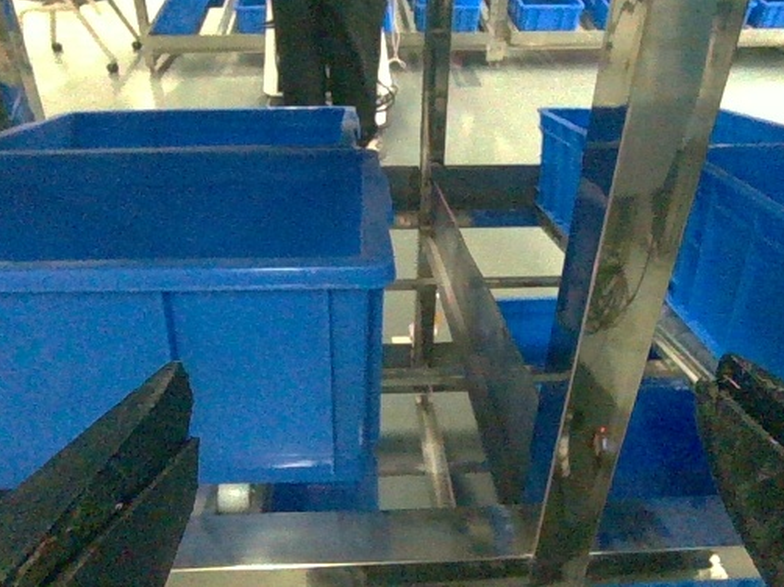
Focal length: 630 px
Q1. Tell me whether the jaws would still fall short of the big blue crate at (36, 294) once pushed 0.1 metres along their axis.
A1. yes

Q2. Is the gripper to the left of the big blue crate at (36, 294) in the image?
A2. no

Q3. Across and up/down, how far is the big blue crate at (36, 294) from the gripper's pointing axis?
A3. 0.224 metres to the left and 0.156 metres down

